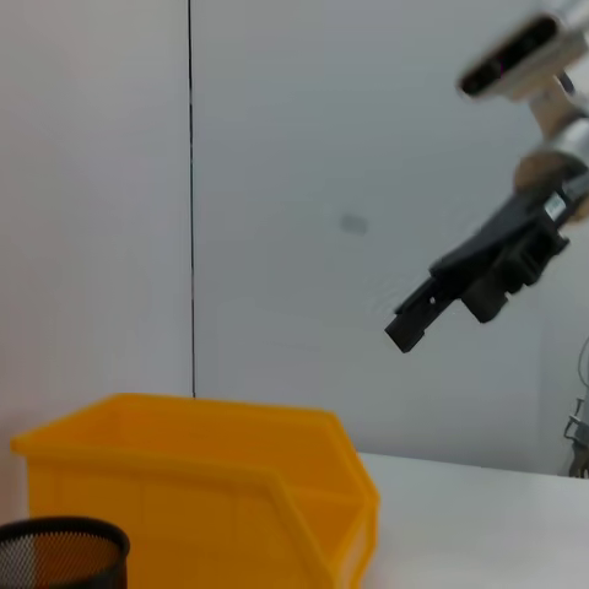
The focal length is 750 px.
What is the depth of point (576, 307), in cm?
208.9
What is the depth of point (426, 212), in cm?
82.6
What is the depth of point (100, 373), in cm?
72.8
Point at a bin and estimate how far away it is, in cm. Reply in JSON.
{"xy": [207, 492], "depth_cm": 44.2}
